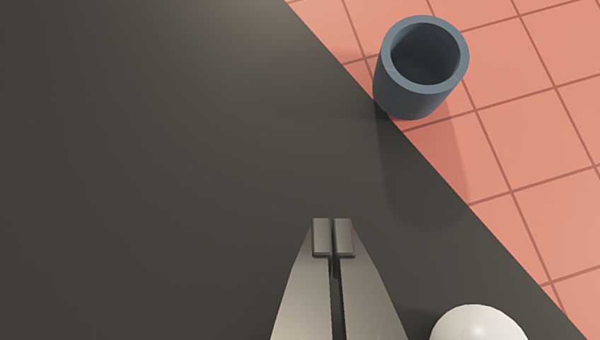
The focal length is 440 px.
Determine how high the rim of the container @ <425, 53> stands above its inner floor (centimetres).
Approximately 3.4 cm

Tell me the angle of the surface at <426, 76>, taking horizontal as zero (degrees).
Approximately 0 degrees

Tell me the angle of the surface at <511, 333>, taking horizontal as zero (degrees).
Approximately 39 degrees

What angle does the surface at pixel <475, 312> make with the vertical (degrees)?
Approximately 28 degrees

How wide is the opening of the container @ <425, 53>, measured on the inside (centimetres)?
Approximately 3.5 cm

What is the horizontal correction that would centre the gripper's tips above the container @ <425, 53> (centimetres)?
Approximately 10.9 cm

